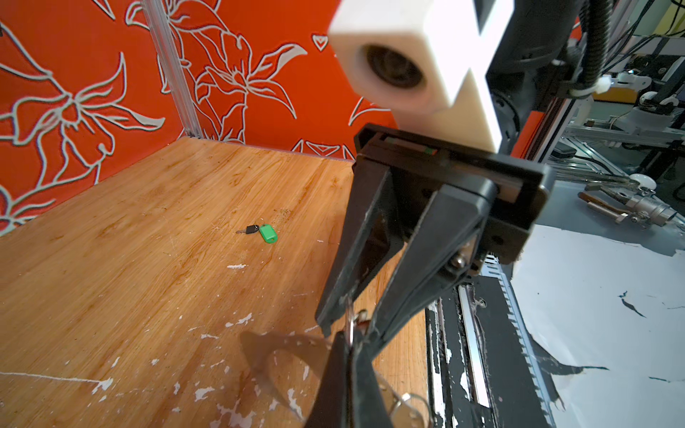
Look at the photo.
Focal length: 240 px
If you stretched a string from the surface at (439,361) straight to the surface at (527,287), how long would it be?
19.8cm
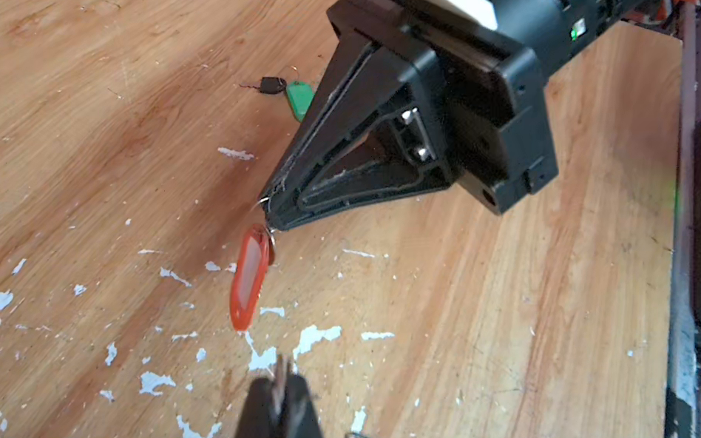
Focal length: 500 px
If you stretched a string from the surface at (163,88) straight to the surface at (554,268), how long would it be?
32.2cm
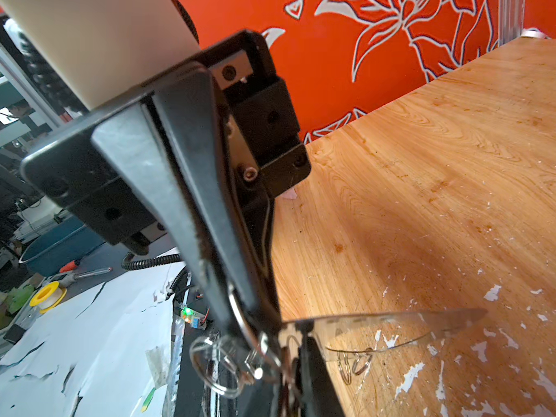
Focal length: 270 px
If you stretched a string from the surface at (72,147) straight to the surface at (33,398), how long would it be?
50.6cm
